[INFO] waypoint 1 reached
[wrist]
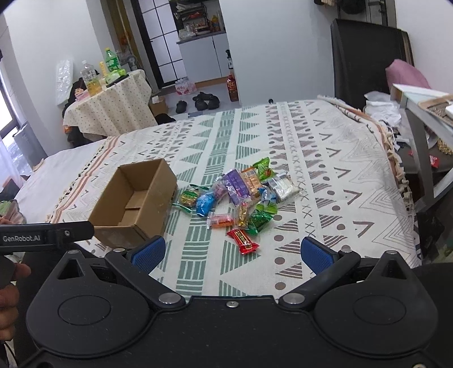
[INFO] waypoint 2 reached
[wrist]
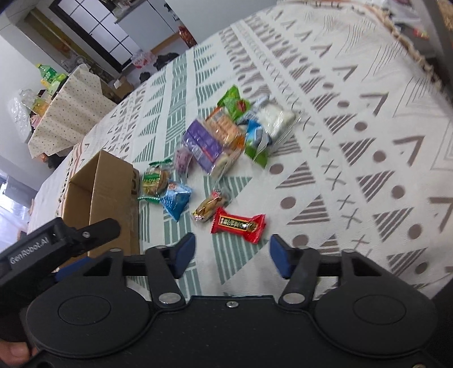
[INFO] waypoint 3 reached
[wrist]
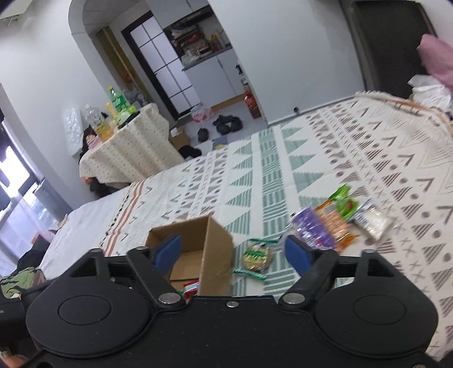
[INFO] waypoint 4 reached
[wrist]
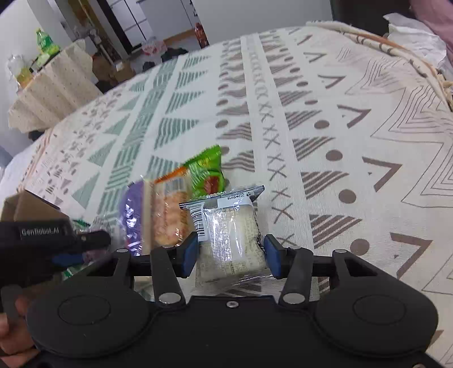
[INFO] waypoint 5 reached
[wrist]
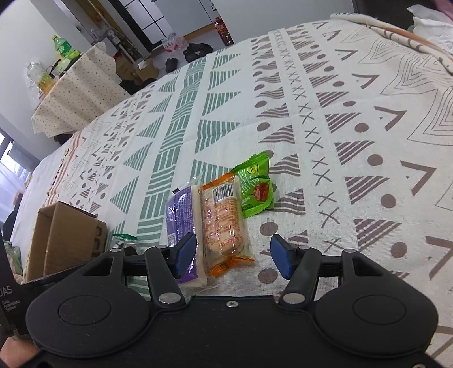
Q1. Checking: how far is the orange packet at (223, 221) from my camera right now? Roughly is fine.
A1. approximately 19 cm

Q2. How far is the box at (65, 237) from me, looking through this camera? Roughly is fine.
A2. approximately 21 cm

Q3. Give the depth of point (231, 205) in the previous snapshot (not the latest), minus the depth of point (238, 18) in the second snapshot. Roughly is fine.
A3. -106 cm

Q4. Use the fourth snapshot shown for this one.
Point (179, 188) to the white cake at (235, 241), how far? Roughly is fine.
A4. approximately 9 cm

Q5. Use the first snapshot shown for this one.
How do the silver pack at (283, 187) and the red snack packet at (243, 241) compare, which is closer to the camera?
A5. the red snack packet

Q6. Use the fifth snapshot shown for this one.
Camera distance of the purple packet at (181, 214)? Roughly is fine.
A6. approximately 21 cm

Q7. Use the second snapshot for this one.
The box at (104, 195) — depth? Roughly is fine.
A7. approximately 28 cm

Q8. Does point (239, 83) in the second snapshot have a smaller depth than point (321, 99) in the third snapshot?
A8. yes

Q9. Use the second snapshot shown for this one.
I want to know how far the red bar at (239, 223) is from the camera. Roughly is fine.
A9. approximately 24 cm

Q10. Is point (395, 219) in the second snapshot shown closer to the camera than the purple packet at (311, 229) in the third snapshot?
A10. yes

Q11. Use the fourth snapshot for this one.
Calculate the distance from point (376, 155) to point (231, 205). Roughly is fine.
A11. approximately 15 cm

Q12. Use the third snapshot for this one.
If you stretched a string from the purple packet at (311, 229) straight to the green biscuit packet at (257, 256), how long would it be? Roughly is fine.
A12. approximately 10 cm

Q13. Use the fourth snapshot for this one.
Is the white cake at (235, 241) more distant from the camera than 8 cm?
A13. yes

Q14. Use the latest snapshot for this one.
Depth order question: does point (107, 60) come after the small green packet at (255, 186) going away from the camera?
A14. yes

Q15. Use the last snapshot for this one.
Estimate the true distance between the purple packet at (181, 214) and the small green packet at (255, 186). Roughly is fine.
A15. approximately 8 cm

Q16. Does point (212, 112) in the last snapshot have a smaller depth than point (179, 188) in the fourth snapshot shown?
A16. no

